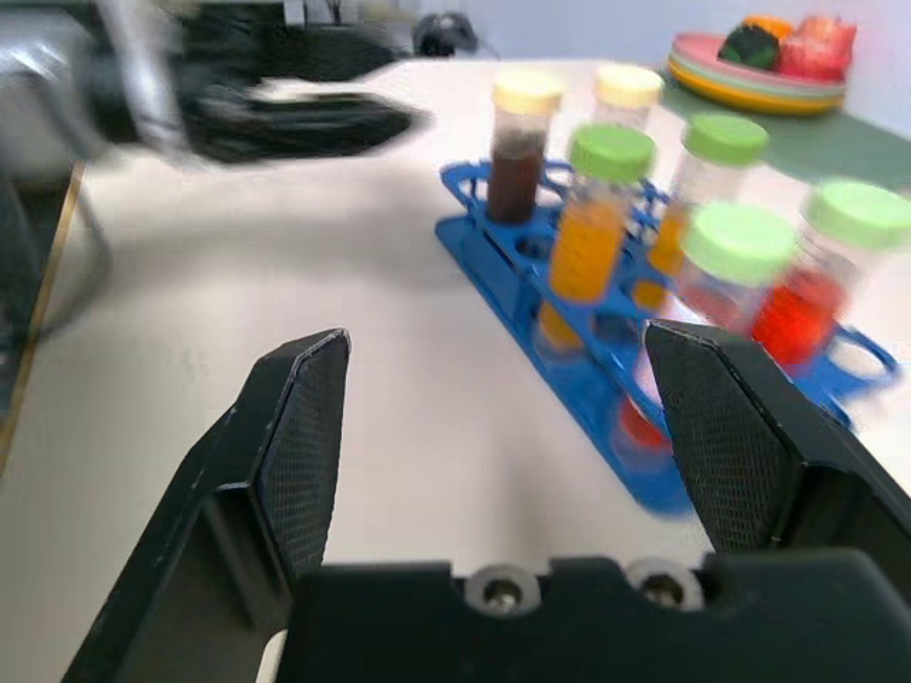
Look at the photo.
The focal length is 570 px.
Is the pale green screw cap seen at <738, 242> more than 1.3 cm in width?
yes
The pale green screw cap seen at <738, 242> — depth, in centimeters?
around 16.6 cm
